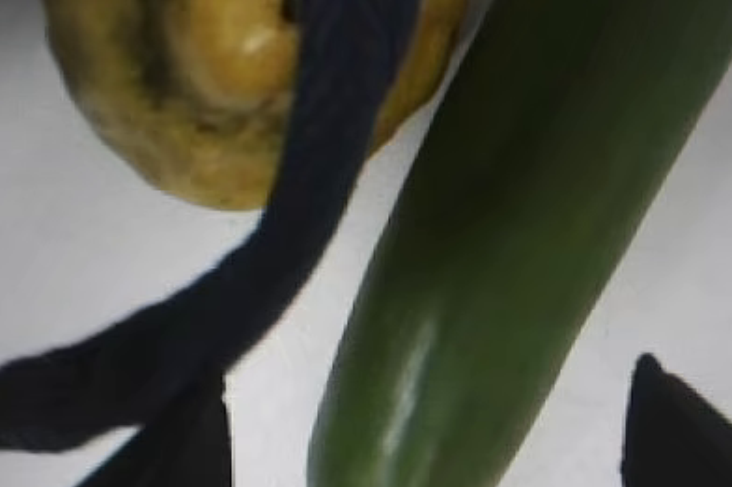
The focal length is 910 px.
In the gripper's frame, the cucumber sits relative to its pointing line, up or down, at 1.7 cm up.
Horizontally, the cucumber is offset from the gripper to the right.
